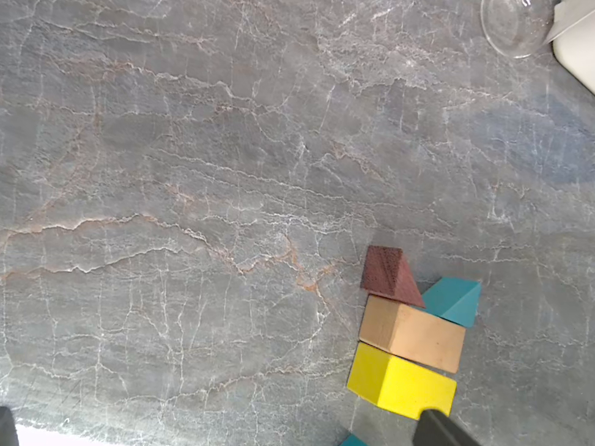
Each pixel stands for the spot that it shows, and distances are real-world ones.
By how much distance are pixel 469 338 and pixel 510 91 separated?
189mm

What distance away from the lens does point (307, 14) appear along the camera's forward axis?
0.265 meters

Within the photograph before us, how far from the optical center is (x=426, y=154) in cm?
32.4

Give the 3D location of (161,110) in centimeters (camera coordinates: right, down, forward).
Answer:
(-7.5, -5.9, 21.4)

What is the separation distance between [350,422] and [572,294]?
249 mm

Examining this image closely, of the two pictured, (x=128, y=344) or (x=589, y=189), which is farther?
(x=589, y=189)

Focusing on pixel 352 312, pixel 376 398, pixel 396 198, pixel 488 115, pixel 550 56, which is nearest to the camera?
pixel 376 398

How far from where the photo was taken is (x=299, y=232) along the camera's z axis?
26.5 centimetres

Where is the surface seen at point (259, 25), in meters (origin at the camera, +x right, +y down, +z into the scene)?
(-0.024, -0.113, 0.246)

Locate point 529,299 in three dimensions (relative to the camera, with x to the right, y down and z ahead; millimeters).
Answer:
(182, 57, 389)

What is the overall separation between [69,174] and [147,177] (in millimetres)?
40

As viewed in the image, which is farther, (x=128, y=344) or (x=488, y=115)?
(x=488, y=115)

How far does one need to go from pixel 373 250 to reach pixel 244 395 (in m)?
0.120

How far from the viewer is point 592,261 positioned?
43.9 cm

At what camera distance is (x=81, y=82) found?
0.621 feet

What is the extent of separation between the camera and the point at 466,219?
34.7 centimetres

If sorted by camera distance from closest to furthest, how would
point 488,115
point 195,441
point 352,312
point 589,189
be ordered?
1. point 195,441
2. point 352,312
3. point 488,115
4. point 589,189

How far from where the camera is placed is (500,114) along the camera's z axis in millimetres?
368

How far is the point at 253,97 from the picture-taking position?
245mm

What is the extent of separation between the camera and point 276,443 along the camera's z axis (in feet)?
0.847

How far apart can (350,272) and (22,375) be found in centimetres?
20.1

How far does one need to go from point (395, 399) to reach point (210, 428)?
11.2 cm
